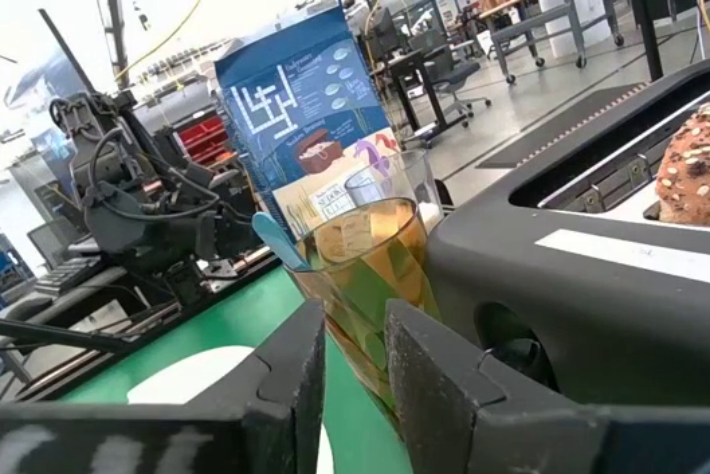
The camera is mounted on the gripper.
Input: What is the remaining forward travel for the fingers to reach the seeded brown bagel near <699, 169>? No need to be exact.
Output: 6 cm
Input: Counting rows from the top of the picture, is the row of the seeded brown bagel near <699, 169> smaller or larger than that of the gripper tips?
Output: Smaller
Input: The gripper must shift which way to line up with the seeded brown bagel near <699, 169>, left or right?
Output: Right
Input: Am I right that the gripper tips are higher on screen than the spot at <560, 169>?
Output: No
